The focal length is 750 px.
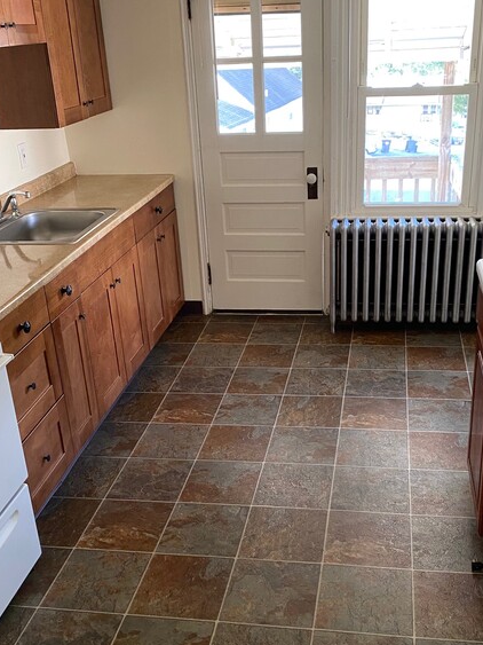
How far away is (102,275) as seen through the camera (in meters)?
3.43

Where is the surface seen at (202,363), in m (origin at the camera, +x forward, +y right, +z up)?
(4.19, -0.22, -0.23)

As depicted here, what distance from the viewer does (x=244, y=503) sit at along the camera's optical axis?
2930 millimetres

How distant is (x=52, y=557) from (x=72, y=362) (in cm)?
79

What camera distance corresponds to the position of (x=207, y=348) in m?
4.38

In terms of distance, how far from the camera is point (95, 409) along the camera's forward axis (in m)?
3.33

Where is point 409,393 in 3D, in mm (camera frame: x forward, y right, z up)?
(3711, 840, -356)

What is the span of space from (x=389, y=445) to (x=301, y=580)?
0.96 m

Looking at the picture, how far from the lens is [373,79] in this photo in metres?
4.22

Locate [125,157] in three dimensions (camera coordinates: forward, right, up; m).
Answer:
(4.60, -0.70, 0.99)

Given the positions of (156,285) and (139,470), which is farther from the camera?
(156,285)

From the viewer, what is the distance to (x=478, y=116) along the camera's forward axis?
13.6 feet

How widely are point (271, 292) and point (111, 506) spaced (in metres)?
2.15

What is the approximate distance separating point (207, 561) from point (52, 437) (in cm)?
79

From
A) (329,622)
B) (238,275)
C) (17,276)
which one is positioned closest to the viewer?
(329,622)

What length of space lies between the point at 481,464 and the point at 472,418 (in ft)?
1.23

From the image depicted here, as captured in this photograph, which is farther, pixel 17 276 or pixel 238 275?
pixel 238 275

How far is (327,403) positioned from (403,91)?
5.99 ft

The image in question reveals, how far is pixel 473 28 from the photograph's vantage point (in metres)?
4.04

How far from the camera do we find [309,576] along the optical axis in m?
2.50

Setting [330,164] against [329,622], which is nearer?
[329,622]

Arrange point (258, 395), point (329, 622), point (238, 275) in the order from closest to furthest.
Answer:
1. point (329, 622)
2. point (258, 395)
3. point (238, 275)

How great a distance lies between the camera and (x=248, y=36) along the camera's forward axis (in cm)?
426
